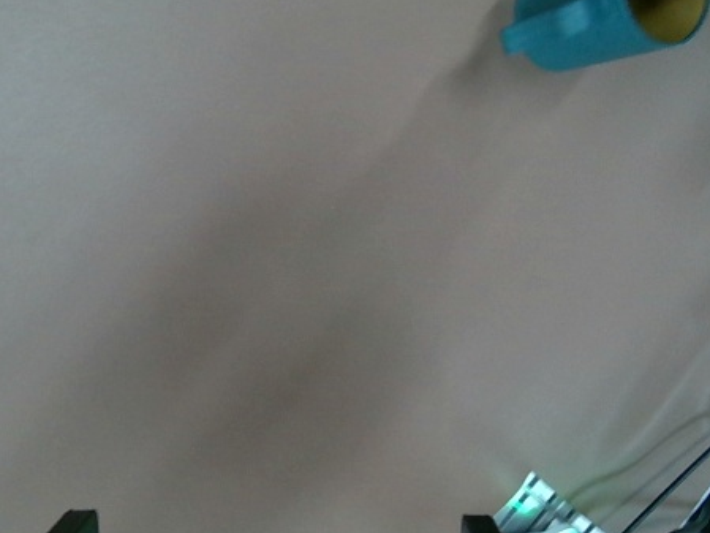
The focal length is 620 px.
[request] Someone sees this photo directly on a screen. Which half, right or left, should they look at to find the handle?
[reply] right
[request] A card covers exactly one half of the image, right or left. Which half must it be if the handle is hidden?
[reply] right
